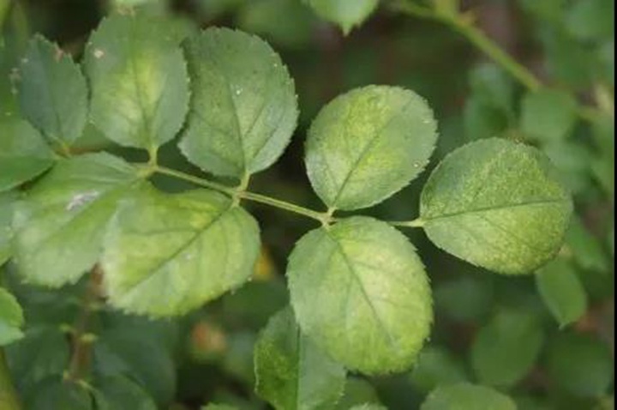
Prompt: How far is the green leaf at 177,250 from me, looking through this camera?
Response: 28.7 cm or so.

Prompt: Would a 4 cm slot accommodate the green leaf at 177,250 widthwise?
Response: Yes

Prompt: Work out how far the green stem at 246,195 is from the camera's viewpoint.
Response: Depth: 30.8 cm.

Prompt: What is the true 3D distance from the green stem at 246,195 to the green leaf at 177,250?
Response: Around 2.4 cm, point to point.

